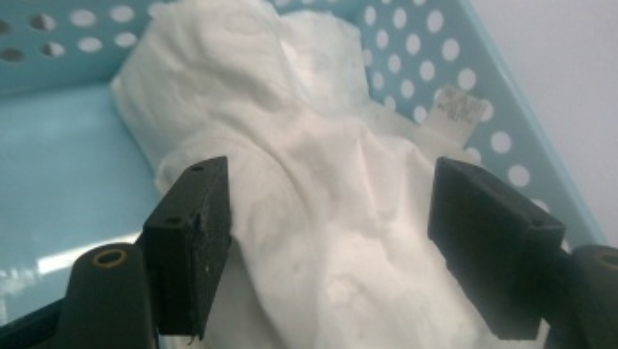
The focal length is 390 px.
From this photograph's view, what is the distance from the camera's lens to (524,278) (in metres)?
0.075

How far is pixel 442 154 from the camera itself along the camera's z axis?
0.594 feet

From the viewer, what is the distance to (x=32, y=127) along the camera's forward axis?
165 mm

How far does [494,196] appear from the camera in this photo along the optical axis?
0.083m

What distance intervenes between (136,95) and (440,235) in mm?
133

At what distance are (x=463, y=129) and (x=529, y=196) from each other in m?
0.039

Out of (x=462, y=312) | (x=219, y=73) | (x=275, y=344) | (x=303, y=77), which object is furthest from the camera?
(x=303, y=77)

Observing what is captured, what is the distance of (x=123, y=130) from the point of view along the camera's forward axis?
179 mm

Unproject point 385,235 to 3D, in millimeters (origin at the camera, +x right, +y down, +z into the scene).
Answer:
(32, 26, 164)

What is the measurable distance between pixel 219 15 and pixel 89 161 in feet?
0.285

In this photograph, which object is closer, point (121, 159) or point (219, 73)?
point (219, 73)

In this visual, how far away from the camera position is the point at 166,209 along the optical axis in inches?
2.93

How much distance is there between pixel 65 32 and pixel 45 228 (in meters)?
0.081

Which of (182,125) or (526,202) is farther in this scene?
(182,125)

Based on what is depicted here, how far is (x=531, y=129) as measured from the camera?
15.1 centimetres

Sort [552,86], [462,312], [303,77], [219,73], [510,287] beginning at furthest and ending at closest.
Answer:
[552,86], [303,77], [462,312], [219,73], [510,287]

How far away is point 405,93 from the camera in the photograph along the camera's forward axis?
0.199 meters

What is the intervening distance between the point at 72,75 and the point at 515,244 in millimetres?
187

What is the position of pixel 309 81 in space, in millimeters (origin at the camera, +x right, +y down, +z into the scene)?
(0, -47, 197)

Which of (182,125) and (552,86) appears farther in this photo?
(552,86)

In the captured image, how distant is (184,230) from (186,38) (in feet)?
0.351

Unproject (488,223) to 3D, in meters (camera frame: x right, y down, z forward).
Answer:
(0.038, 0.011, 0.084)

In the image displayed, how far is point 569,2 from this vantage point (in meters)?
0.354
